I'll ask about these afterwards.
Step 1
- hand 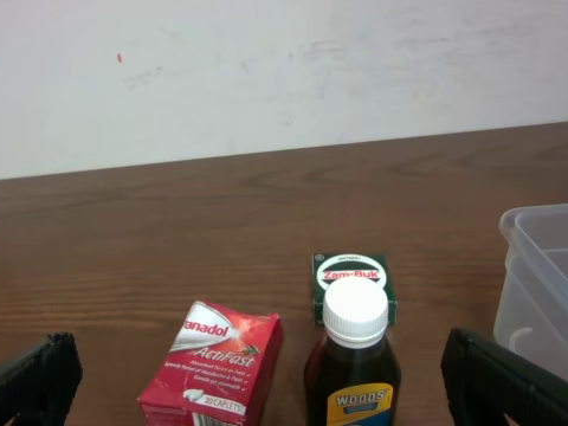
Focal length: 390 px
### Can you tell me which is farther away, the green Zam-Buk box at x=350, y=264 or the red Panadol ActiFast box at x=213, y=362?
the green Zam-Buk box

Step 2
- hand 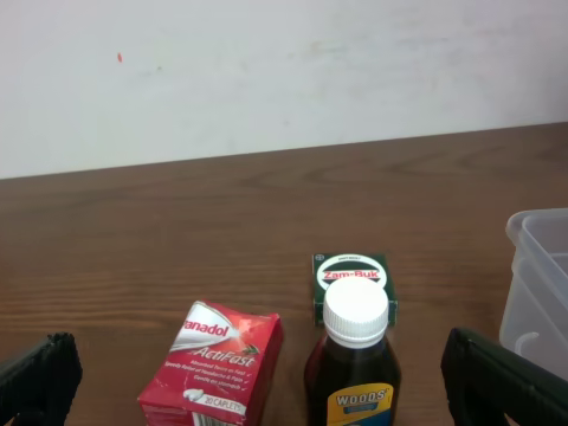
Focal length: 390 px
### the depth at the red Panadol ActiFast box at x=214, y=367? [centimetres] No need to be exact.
about 24 cm

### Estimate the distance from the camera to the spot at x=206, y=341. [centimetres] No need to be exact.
about 26 cm

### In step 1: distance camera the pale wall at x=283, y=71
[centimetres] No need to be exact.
about 55 cm

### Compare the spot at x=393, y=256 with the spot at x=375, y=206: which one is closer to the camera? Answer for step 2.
the spot at x=393, y=256

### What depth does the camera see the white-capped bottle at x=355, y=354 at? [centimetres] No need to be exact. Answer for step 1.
about 19 cm

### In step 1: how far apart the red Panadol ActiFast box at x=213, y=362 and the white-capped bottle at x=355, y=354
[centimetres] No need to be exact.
about 11 cm

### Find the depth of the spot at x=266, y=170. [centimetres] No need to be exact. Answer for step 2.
about 56 cm

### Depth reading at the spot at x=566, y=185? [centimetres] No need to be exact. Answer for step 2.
about 47 cm

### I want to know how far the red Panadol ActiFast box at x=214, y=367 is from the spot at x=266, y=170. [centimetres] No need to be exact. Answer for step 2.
about 36 cm

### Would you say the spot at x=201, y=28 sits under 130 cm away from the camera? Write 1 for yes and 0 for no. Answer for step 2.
1

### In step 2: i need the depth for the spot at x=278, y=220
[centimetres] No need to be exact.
about 45 cm

